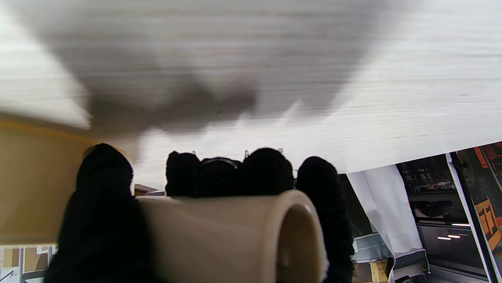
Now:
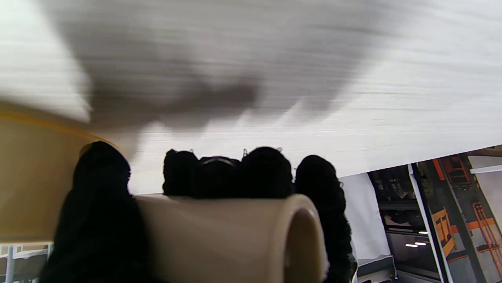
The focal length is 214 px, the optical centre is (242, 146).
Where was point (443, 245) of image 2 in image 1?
[488, 238]
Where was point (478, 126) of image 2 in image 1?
out of view
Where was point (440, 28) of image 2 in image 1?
out of view
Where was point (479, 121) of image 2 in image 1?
out of view
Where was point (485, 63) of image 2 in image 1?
out of view
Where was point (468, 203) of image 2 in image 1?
out of view
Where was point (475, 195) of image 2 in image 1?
out of view
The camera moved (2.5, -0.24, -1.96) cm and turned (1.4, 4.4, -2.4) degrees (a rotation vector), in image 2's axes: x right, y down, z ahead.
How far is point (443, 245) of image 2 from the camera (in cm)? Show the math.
In image 1: (488, 238)
Lens distortion: too large to triangulate
Estimated depth: about 91.0 cm
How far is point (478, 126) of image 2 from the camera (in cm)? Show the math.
In image 1: out of view, so can't triangulate
Estimated depth: about 17.8 cm
